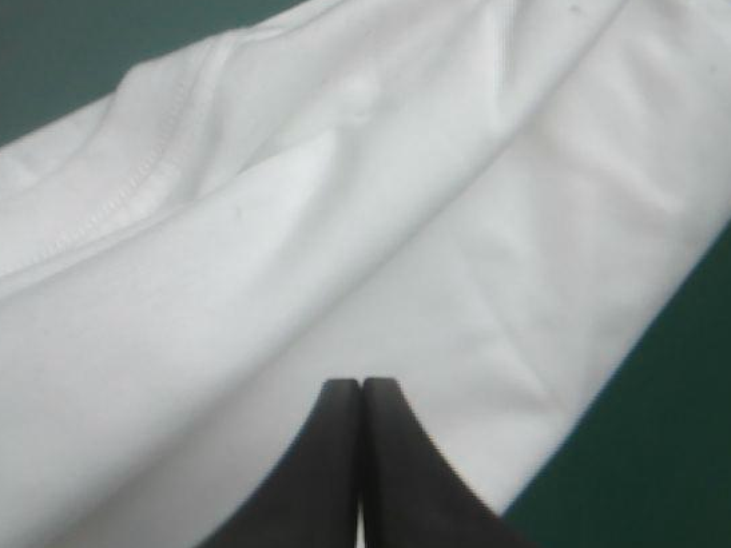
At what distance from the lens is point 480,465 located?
0.22 metres

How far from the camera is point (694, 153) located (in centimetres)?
29.3

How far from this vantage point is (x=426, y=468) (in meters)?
0.09

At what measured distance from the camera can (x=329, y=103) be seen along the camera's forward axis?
21.6cm

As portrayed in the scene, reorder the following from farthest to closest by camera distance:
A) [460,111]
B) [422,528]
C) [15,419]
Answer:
[460,111] → [15,419] → [422,528]

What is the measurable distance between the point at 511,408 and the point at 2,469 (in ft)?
0.50

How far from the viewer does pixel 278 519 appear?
0.07 metres

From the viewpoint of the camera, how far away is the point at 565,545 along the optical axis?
0.744 feet

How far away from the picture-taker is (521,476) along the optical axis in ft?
0.74

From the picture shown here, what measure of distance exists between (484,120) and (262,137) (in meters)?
0.08

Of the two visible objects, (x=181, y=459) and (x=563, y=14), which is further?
(x=563, y=14)

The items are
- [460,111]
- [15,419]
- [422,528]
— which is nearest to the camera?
[422,528]

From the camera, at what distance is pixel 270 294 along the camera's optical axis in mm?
190

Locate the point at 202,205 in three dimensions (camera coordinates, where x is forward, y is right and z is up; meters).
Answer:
(0.190, -0.047, 0.020)

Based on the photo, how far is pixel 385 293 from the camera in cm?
21.4

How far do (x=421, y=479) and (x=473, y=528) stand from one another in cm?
1.2

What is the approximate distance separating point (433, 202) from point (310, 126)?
4.8 centimetres

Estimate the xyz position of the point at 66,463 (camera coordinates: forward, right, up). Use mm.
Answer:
(164, -73, -46)

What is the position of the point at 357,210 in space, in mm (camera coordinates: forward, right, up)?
(205, -3, 20)

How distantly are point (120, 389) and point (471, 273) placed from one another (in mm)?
119

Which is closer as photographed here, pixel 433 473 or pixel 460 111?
pixel 433 473

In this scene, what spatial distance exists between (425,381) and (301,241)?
0.202ft
